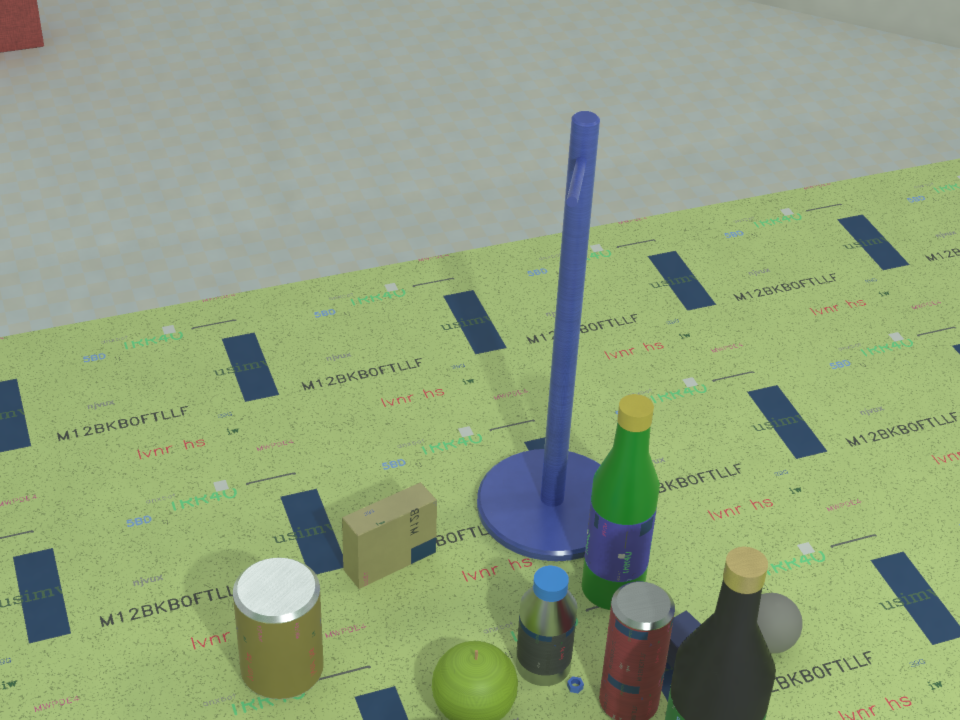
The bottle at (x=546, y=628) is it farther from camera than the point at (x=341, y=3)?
no

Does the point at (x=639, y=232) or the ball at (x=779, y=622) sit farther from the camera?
the point at (x=639, y=232)

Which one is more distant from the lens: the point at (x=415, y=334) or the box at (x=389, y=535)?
the point at (x=415, y=334)

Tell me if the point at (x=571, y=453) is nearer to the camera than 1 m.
no

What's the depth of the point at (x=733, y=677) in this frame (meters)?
1.17 m

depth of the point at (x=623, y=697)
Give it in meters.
1.36 m

